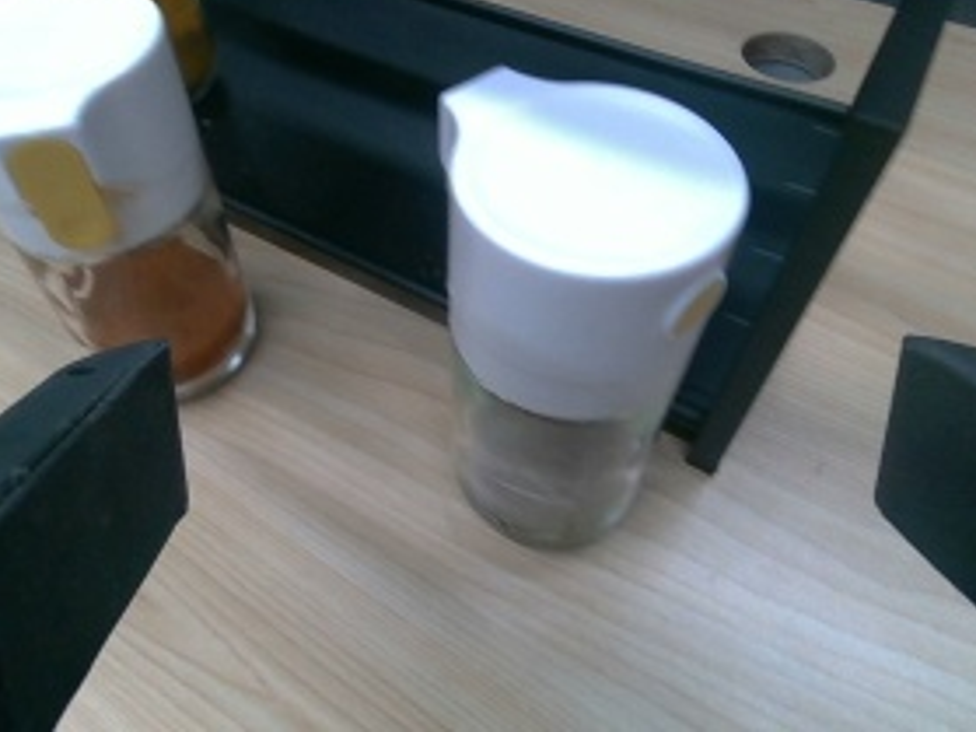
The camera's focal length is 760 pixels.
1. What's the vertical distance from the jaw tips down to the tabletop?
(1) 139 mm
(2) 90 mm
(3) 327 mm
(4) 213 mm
1
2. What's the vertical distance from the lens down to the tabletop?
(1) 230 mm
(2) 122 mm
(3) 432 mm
1
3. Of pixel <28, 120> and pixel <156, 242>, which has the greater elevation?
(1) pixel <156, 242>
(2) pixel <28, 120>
2
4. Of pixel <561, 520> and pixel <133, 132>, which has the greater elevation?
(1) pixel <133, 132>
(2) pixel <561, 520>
1
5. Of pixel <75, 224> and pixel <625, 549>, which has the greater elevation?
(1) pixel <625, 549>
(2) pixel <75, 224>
2
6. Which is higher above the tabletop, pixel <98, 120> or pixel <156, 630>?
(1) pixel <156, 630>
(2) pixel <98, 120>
2
